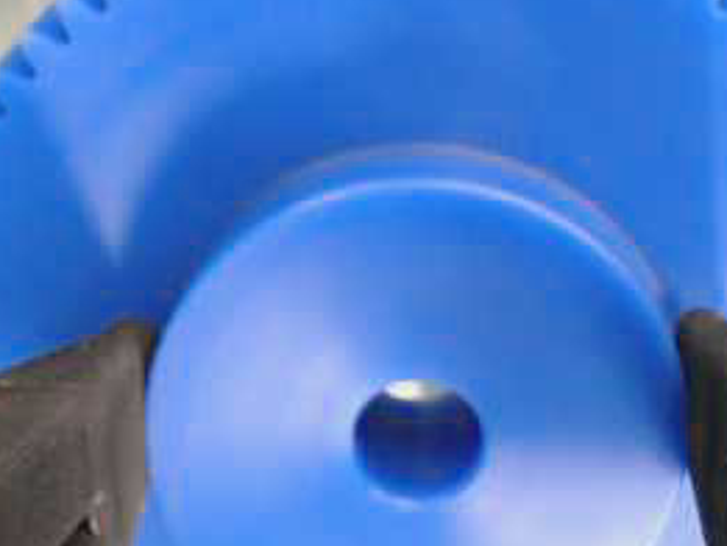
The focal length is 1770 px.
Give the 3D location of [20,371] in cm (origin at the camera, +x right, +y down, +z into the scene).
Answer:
(-2.9, 0.8, 15.0)

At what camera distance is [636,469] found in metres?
0.161

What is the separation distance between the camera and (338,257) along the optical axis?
15.7cm

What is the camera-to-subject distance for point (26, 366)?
0.503ft

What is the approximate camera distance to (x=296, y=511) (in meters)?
0.164

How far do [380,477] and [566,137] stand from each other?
0.036 meters

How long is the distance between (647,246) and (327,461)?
0.121 ft

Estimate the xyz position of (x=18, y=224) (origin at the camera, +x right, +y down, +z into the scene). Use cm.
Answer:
(-3.3, -0.5, 17.2)

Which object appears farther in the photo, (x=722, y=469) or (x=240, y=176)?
(x=240, y=176)

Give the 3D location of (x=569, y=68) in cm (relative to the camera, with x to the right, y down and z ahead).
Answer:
(1.9, -1.9, 16.5)

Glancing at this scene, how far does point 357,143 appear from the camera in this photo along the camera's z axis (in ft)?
0.551

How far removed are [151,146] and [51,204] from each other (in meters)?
0.011

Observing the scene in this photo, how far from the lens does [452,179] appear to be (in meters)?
0.155

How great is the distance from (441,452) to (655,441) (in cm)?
2.1

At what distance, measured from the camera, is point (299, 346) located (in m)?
0.160

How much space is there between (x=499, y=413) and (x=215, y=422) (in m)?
0.026

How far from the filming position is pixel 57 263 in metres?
0.173

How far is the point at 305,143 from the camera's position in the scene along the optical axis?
16.8 cm

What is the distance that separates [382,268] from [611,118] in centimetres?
2.7
